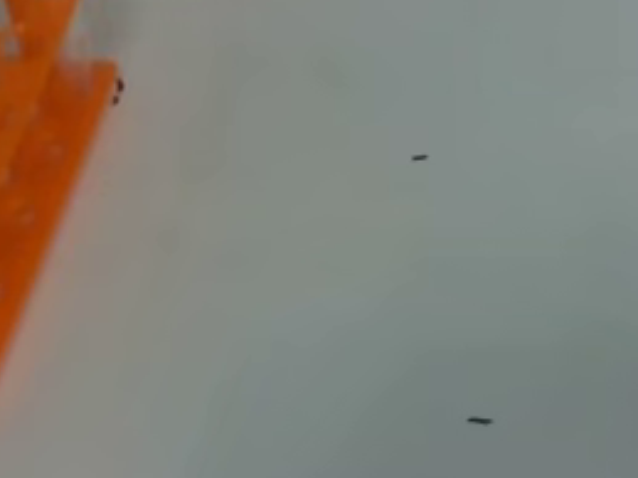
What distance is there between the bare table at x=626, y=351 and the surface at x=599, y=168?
85 millimeters
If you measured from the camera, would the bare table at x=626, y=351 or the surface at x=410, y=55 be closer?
The bare table at x=626, y=351
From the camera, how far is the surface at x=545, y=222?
525 millimeters
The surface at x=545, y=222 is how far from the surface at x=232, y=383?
126 millimeters
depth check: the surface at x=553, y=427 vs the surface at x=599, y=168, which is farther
The surface at x=599, y=168
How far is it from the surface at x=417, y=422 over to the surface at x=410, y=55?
179 millimeters
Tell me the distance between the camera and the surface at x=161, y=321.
509 millimeters
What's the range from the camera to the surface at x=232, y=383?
488 millimeters
